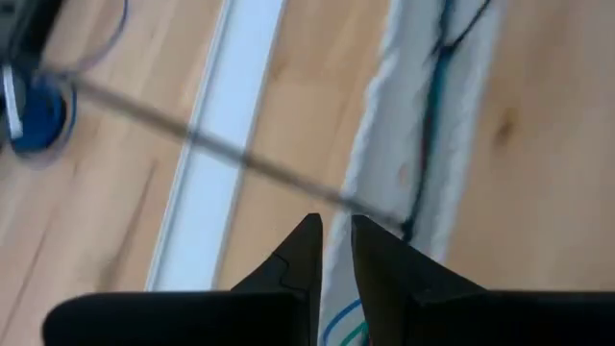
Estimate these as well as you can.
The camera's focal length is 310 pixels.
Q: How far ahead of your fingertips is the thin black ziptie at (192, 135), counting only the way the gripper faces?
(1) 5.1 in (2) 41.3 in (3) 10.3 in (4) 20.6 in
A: 1
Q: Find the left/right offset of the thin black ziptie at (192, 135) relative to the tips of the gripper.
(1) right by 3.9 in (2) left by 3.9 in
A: 2
